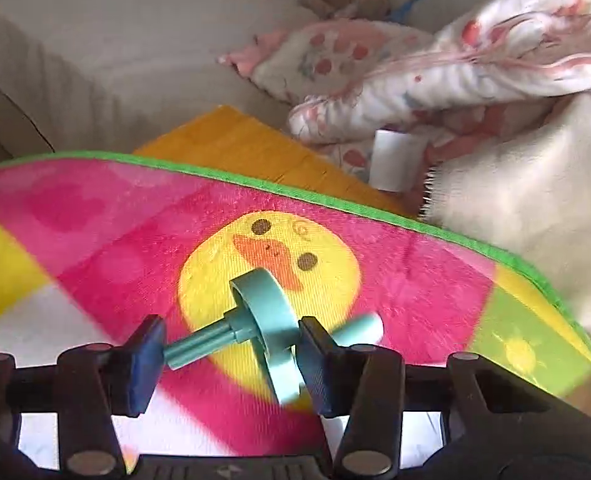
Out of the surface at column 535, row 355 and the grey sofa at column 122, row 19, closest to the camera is the surface at column 535, row 355.
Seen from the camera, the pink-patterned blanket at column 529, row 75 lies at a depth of 30.5 cm.
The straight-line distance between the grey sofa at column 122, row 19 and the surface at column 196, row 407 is 61.5 cm.
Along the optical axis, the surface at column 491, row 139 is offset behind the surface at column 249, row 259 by 10.7 cm.
